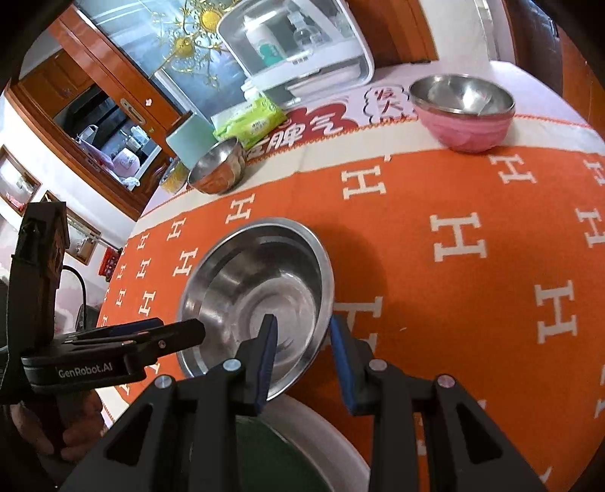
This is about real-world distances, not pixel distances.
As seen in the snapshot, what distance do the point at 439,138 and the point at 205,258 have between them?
0.275 meters

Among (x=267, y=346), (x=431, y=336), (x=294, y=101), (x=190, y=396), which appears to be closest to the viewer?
(x=190, y=396)

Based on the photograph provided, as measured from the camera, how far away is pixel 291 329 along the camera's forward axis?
0.189 meters

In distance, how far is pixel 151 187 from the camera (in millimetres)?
1287

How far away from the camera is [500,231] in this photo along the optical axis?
139mm

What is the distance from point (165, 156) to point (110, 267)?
0.896 meters

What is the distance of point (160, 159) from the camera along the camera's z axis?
1343 mm

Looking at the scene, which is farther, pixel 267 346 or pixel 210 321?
pixel 210 321

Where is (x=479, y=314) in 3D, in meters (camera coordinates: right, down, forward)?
(0.124, 0.038, 0.125)

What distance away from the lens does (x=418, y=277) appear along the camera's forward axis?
161mm

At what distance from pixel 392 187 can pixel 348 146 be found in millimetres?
105

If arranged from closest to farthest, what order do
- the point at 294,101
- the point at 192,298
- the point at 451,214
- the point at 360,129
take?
the point at 451,214 → the point at 192,298 → the point at 360,129 → the point at 294,101

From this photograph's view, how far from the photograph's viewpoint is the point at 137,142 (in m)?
1.220

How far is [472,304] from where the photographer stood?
13.1 centimetres

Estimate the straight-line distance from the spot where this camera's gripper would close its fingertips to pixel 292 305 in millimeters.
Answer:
71

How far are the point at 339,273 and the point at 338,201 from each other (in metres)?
0.084

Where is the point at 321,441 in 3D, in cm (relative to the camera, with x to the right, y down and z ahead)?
(1.2, 11.8, 11.7)

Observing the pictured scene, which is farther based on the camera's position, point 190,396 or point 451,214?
point 451,214

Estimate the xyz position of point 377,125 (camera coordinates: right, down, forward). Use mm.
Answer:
(105, -191, 275)

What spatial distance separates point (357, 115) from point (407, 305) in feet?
1.004

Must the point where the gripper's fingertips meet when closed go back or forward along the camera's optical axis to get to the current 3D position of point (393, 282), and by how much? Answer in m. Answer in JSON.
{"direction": "forward", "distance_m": 0.040}

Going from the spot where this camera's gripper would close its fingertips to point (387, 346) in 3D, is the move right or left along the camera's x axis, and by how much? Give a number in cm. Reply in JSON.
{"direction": "right", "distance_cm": 5.8}

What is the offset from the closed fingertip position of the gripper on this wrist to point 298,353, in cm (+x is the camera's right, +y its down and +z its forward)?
(-0.5, 3.7, 4.4)

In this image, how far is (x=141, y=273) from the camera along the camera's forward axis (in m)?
0.395

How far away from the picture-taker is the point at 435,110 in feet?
0.494

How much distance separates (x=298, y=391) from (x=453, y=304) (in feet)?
0.437

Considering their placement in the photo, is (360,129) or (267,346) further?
(360,129)
